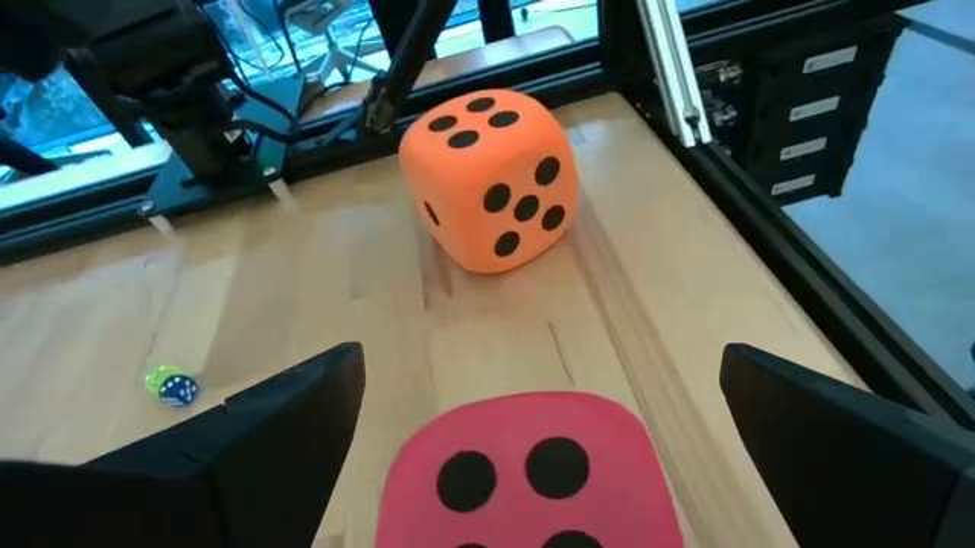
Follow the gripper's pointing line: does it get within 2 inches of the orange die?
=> Yes.
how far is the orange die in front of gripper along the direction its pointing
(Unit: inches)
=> Approx. 6.4 inches.
